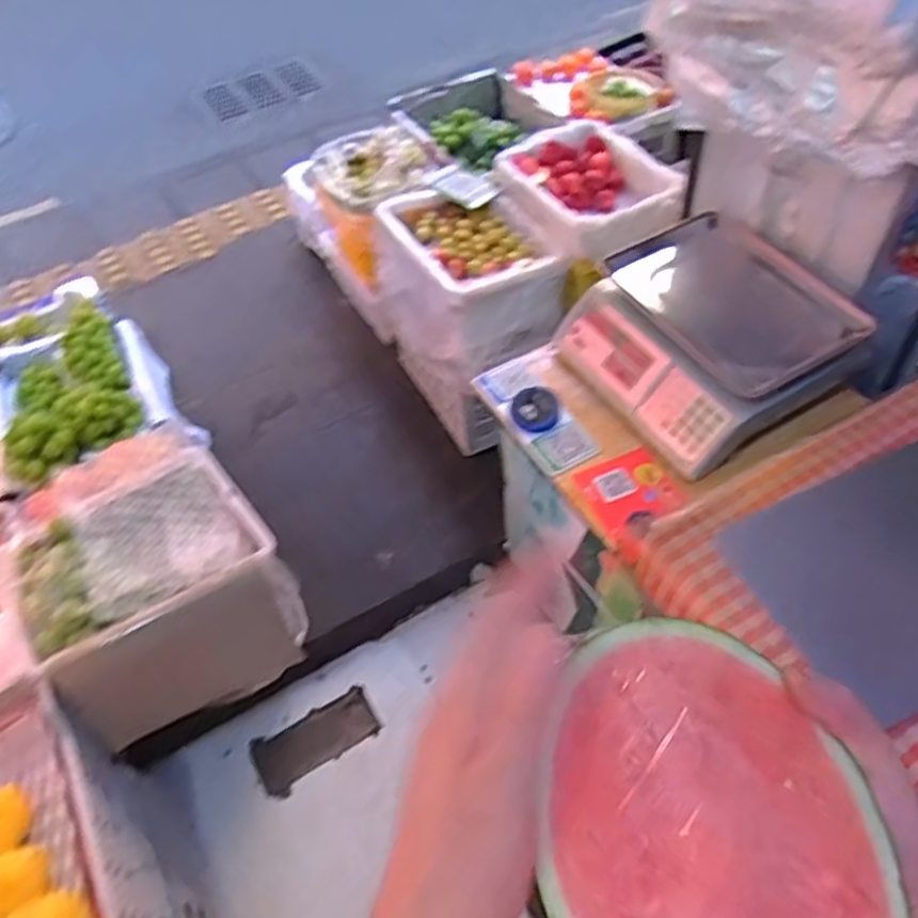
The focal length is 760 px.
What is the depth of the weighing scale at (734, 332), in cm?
111.9
